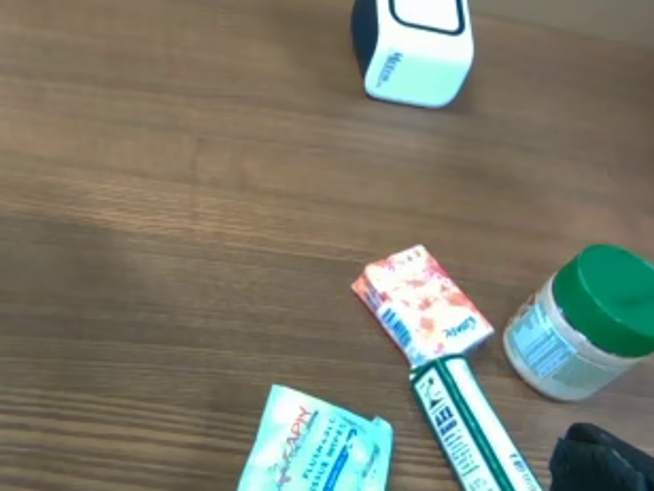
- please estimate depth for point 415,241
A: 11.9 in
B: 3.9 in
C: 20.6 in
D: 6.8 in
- C: 20.6 in
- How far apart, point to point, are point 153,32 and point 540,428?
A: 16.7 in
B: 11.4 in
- A: 16.7 in
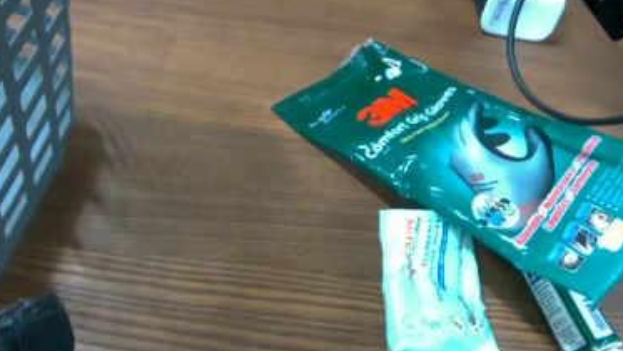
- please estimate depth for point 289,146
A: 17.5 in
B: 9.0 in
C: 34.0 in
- A: 17.5 in
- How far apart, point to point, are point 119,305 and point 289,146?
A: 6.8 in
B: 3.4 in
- A: 6.8 in
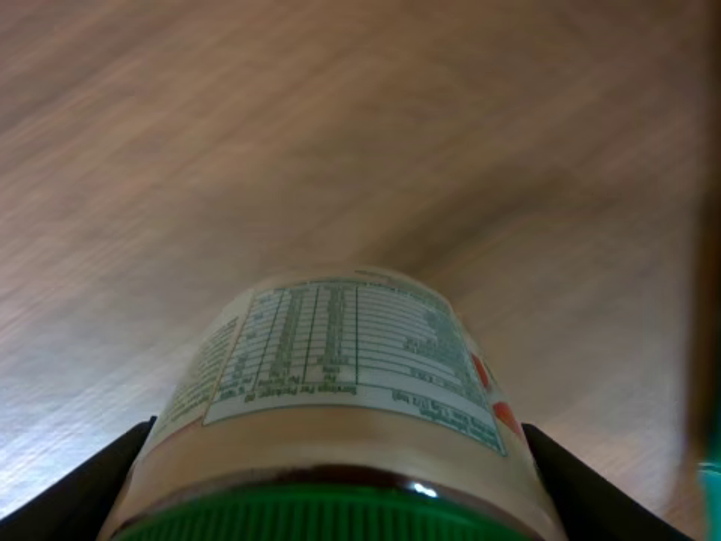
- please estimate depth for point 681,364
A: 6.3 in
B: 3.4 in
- A: 6.3 in
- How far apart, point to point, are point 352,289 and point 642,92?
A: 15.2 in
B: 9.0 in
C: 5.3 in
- C: 5.3 in
